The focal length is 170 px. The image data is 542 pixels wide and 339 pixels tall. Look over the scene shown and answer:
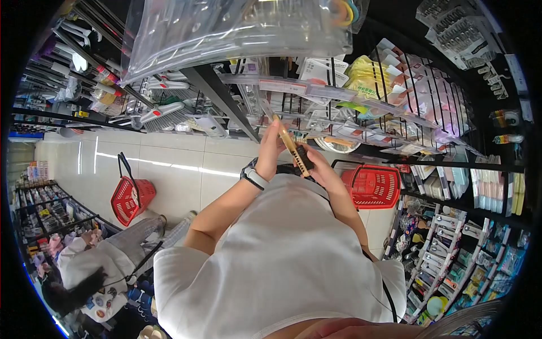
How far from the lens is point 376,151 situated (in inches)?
50.52

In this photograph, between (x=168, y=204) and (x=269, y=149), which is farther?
(x=168, y=204)

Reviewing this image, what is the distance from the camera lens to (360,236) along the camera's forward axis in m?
0.40

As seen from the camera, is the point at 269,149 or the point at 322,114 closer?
the point at 269,149

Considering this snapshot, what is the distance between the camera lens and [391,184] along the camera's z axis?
1253 mm

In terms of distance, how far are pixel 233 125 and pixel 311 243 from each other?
3.942 feet

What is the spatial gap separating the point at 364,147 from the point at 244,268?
1.35 metres

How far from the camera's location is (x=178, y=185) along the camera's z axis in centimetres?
155.0

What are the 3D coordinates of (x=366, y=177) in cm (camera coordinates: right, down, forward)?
(91.6, 9.2, 153.5)

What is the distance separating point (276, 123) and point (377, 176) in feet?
4.90

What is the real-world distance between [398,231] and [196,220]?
197.4 cm

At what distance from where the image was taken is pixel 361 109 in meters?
0.49

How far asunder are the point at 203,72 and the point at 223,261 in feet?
2.74

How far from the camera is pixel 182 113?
2.338 ft

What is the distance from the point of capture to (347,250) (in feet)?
0.76

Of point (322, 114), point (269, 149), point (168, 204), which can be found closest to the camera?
point (269, 149)

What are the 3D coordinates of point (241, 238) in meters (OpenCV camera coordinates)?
(-0.048, 0.103, 0.239)

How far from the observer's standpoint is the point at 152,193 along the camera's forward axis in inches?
55.95

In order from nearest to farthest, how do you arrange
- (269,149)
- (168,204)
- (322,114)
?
1. (269,149)
2. (322,114)
3. (168,204)

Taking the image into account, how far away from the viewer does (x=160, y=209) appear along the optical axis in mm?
1584

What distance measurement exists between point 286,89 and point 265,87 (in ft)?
0.14

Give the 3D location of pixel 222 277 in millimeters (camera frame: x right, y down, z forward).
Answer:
(-62, 132, 174)
